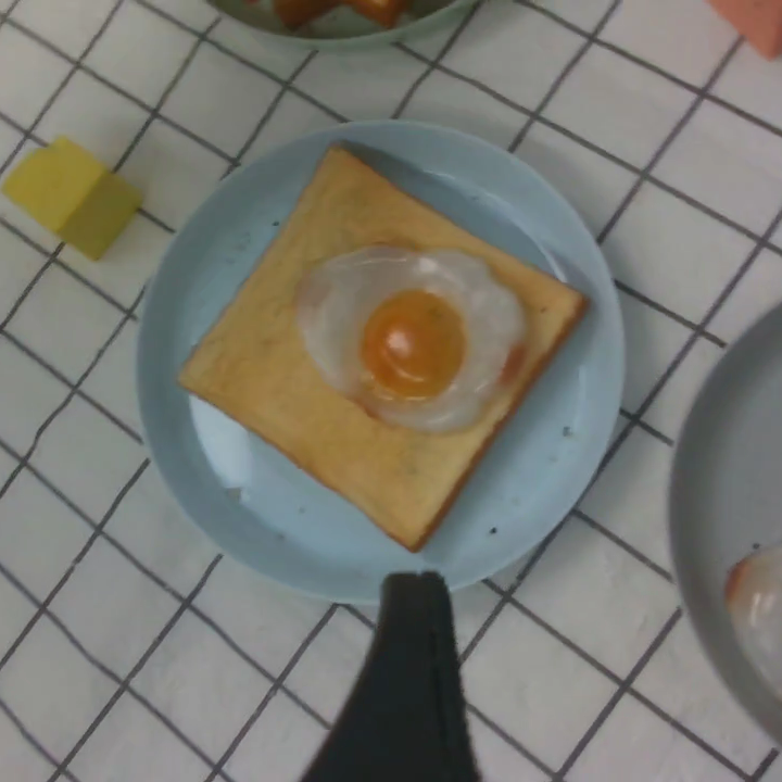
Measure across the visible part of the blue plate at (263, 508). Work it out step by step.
Real size ~ 18.4 cm
Edge pixels: (139, 400), (620, 319)
Size in pixels = sqrt((620 - 139)**2 + (400 - 319)**2) = 488 px
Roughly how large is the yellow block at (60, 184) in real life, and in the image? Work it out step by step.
Real size ~ 4.8 cm
Edge pixels: (26, 158), (121, 232)
Size in pixels = sqrt((121 - 26)**2 + (232 - 158)**2) = 120 px
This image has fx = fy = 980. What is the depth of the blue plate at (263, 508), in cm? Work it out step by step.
Distance from the camera = focal length * real size / size in pixels = 980 * 18.4 / 488 = 37.0 cm
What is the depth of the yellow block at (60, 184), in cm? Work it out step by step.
Distance from the camera = focal length * real size / size in pixels = 980 * 4.8 / 120 = 39.2 cm
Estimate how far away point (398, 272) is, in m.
0.369
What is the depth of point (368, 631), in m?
0.365
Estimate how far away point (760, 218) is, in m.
0.358
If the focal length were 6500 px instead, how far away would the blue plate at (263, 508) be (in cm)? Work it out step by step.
Distance from the camera = focal length * real size / size in pixels = 6500 * 18.4 / 488 = 245.1 cm
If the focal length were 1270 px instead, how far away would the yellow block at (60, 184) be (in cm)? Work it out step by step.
Distance from the camera = focal length * real size / size in pixels = 1270 * 4.8 / 120 = 50.8 cm
